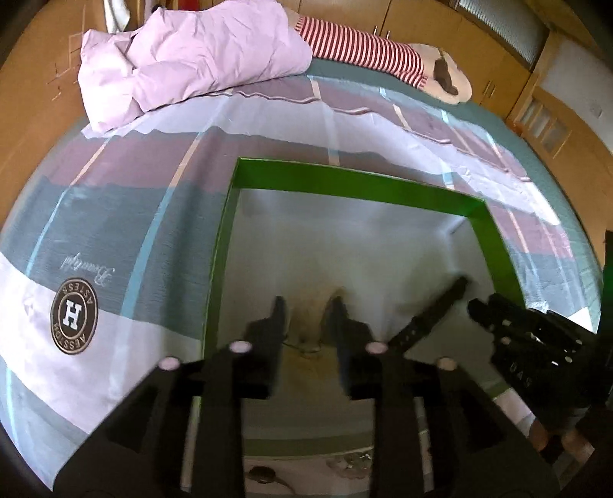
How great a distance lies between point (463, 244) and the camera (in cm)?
25.2

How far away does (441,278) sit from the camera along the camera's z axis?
236 millimetres

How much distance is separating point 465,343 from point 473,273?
0.087 metres

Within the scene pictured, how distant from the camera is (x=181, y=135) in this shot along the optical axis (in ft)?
0.970

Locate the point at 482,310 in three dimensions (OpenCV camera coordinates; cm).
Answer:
(13.7, 5.3, 14.0)

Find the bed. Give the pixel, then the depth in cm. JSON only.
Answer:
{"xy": [134, 237], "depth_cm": 19.8}

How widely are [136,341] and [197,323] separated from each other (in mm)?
61

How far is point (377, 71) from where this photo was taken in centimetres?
69.7

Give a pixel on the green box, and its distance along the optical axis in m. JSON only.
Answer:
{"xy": [345, 183], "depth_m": 0.206}

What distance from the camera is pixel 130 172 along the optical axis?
24.1 centimetres

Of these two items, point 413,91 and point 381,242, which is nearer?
point 381,242

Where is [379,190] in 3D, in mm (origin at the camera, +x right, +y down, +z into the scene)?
(69, -49, 213)

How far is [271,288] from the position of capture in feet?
0.653

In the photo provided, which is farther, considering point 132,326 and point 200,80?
point 200,80

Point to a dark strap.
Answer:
[433, 318]

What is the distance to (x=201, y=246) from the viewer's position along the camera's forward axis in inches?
8.23

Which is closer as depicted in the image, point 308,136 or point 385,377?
point 385,377

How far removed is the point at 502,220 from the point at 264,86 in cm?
55.9

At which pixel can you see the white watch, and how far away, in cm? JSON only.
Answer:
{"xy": [312, 314], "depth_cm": 19.3}

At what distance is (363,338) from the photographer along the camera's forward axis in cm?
8.7

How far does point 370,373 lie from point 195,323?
0.154m
